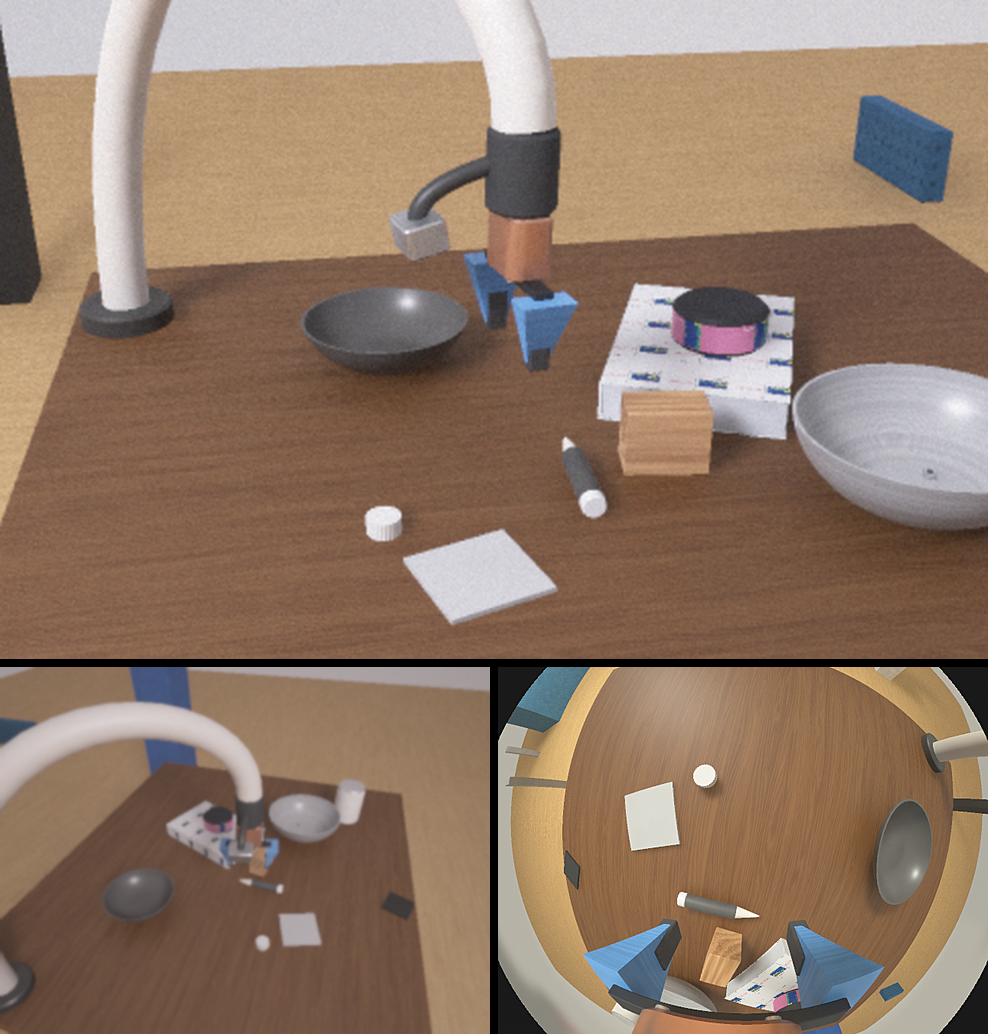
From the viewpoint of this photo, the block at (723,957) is 16.2 centimetres away.
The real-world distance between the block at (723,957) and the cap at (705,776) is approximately 20.3 centimetres.
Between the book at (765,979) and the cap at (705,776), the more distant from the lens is the book.
